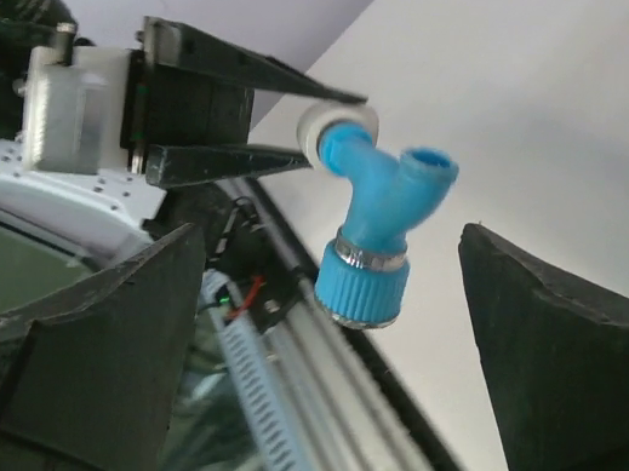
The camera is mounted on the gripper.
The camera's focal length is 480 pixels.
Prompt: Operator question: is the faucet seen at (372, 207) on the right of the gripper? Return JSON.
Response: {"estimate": true}

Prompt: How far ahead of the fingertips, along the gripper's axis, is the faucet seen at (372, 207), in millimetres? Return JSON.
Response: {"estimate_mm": 24}

